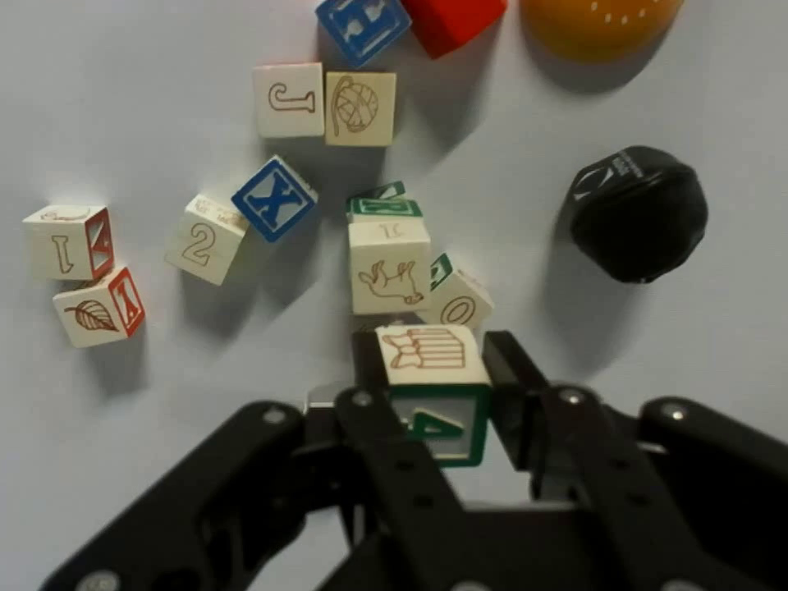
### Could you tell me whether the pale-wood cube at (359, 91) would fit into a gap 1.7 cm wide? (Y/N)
N

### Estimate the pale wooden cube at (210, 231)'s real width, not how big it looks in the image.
3.0 cm

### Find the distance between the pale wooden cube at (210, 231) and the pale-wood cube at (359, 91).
9.3 cm

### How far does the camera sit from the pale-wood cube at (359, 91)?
25.7 cm

